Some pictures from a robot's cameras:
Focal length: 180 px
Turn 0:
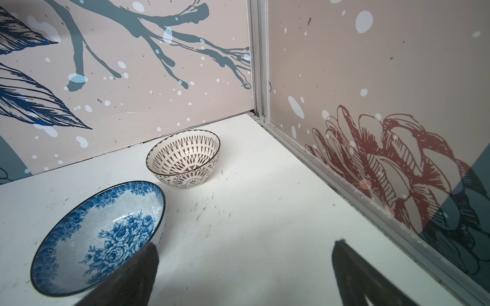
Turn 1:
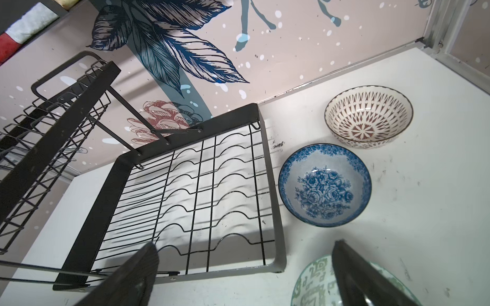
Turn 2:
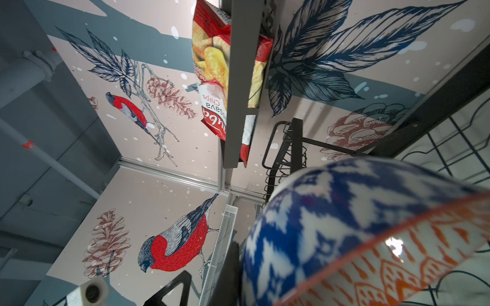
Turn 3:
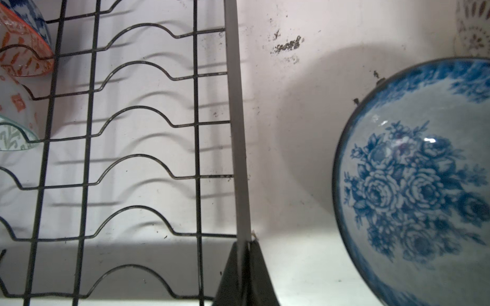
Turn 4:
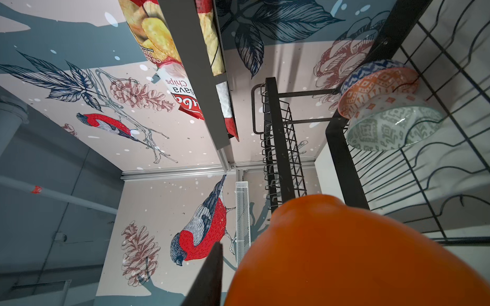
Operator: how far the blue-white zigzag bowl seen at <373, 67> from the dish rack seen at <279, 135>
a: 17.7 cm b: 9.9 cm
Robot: a
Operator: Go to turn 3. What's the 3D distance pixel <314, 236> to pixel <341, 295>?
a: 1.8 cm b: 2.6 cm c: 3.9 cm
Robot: c
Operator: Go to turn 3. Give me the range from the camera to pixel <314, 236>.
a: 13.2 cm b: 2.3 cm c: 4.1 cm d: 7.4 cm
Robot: a
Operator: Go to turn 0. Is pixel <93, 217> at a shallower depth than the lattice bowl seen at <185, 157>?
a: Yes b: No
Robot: a
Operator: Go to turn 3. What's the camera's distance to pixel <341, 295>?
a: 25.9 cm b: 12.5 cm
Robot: b
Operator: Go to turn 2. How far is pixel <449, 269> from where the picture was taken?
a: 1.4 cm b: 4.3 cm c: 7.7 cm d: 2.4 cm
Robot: c
